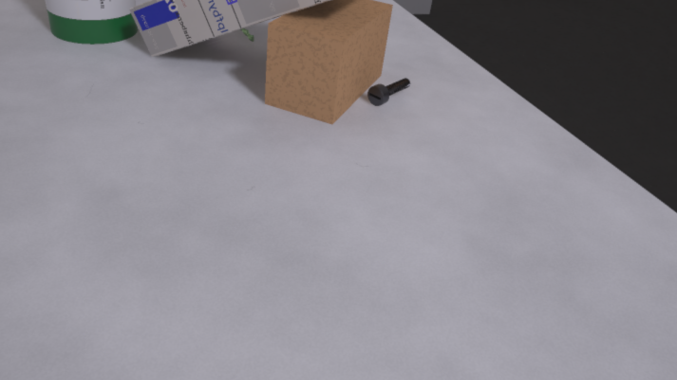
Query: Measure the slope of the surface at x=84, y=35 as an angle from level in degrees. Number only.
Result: 90
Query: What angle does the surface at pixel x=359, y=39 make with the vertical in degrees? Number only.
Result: 0
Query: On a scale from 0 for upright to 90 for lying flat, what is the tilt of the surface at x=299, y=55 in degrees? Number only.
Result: 0
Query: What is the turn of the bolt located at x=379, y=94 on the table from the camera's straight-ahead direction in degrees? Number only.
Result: 36
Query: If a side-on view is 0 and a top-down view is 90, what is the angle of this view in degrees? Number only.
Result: 35
